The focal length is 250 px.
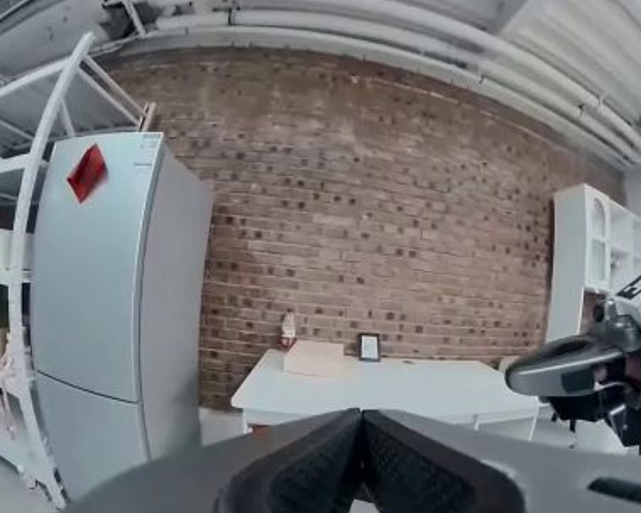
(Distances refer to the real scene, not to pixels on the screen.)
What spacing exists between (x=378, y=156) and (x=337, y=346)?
1064 mm

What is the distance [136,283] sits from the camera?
0.71m

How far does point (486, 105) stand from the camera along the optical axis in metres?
1.47

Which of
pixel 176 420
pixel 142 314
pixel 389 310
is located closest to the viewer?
pixel 142 314

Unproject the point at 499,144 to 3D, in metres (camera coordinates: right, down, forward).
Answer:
(1.187, -0.800, 1.437)

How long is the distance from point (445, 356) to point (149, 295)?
1.47 m

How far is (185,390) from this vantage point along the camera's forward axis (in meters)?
1.03

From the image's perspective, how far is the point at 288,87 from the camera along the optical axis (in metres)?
1.42

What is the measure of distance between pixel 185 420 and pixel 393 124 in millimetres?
1926

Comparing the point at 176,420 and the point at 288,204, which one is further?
the point at 288,204

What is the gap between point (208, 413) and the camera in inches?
48.26

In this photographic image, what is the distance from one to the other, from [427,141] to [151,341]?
1.69 m

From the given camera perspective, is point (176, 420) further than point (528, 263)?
No

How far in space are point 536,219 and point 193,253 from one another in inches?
81.72

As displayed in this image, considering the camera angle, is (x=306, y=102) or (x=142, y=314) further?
(x=306, y=102)

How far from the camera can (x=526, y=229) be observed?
4.548 feet

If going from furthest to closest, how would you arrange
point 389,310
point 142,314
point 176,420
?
point 389,310 → point 176,420 → point 142,314

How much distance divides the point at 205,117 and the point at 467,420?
6.452 feet

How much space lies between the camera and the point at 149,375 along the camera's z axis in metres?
0.77

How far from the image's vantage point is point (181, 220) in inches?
38.47

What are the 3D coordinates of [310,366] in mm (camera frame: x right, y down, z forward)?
(-48, 441, 971)

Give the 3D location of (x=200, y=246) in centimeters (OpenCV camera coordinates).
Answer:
(-56.6, -5.5, 117.6)

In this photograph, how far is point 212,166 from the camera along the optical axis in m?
1.36
